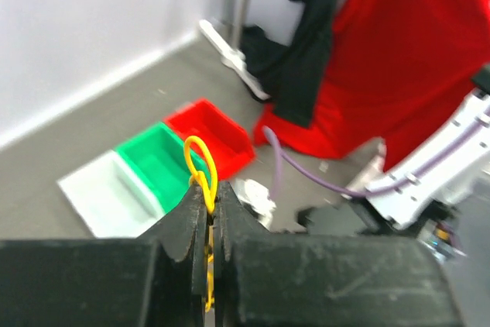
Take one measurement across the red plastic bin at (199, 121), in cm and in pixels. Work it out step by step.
Real span ≈ 18.9 cm
Edges: (185, 107), (243, 166)
Span in the image = sqrt((243 - 185)^2 + (166 - 107)^2) = 83 px
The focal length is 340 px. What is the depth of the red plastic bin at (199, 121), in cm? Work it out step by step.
Depth = focal length * real span / span in the image = 340 * 18.9 / 83 = 77.4 cm
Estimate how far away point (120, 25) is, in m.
0.837
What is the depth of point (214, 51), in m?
1.022
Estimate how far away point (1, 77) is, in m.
0.687
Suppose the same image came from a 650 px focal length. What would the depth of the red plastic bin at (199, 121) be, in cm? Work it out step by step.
Depth = focal length * real span / span in the image = 650 * 18.9 / 83 = 148.0 cm
